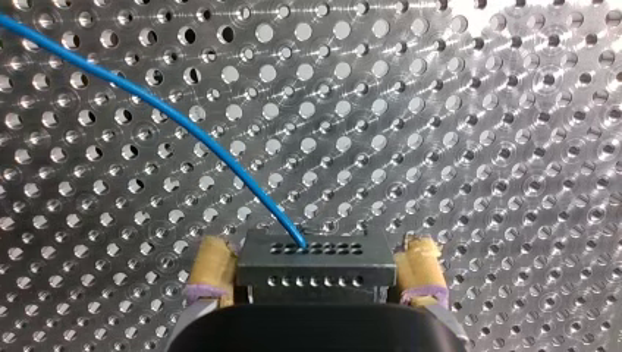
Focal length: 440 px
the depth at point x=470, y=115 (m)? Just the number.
0.252
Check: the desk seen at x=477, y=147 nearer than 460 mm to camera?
yes
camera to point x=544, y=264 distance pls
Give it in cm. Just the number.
28.1
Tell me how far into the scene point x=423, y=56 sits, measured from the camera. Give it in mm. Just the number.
240
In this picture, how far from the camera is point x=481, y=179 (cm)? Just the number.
26.4
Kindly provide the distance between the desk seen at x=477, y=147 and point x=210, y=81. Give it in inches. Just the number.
6.1
